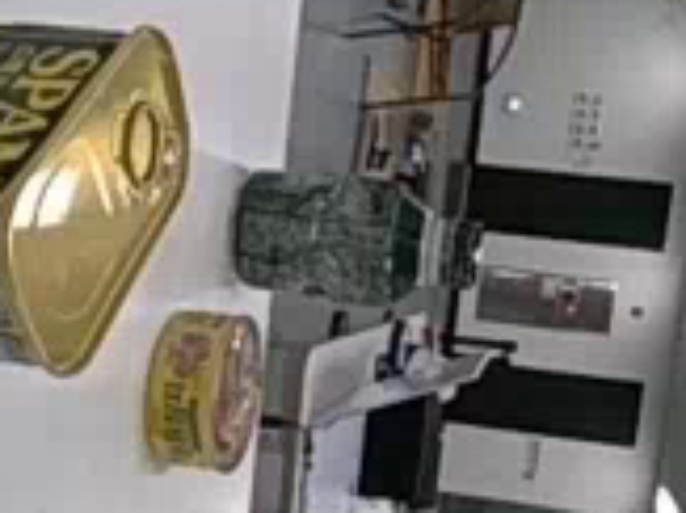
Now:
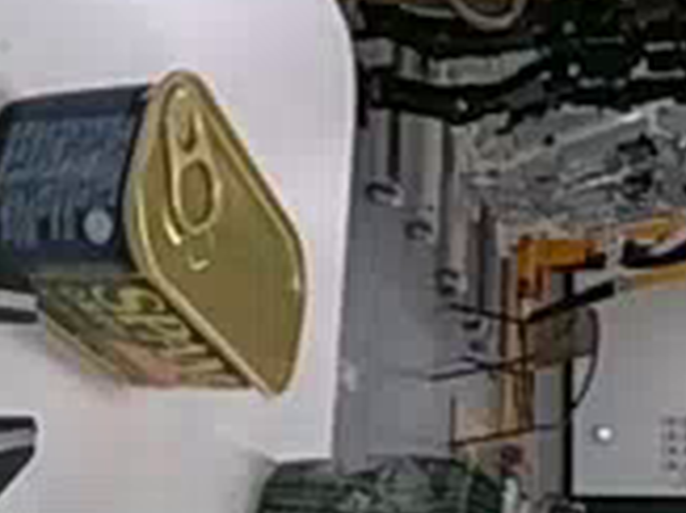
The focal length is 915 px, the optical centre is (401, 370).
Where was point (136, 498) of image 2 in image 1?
hidden
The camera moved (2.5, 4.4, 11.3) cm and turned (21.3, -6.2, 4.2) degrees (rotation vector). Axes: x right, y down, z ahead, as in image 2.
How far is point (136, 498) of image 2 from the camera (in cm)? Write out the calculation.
Same point in image 1: hidden, so can't triangulate
Estimated depth ≈ 28.6 cm
